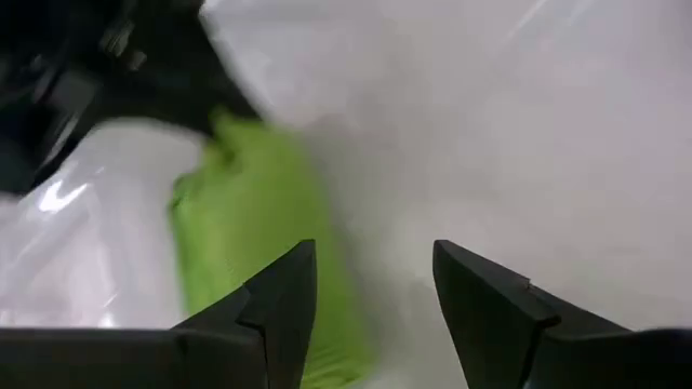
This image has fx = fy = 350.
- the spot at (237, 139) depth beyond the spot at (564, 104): 3 centimetres.
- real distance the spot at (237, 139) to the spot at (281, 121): 7 centimetres.
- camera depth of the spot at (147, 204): 29 centimetres.
